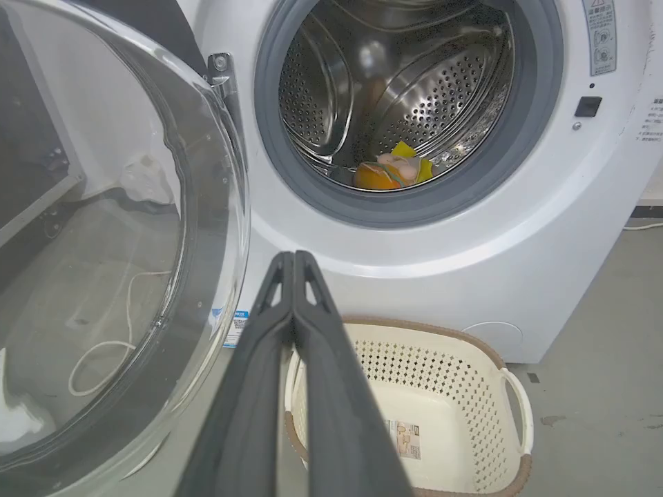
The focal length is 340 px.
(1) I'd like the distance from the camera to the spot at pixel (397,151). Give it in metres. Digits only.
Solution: 0.742
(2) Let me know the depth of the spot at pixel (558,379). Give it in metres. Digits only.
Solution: 0.667
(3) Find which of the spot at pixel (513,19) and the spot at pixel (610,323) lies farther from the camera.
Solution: spot at pixel (610,323)
